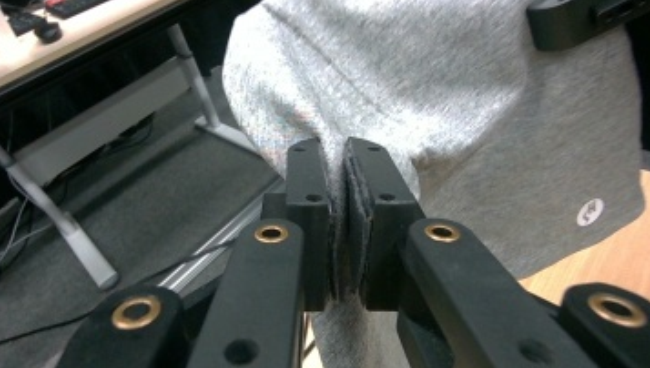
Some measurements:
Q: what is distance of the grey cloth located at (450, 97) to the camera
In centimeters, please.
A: 16.1 cm
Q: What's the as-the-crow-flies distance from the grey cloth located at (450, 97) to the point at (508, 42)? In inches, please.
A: 1.2 in
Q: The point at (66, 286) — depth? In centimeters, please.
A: 132.8 cm
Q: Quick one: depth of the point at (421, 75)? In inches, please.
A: 6.2 in
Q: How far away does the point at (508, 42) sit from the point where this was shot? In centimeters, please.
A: 15.8 cm
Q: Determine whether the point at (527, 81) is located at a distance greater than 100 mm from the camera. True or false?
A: true
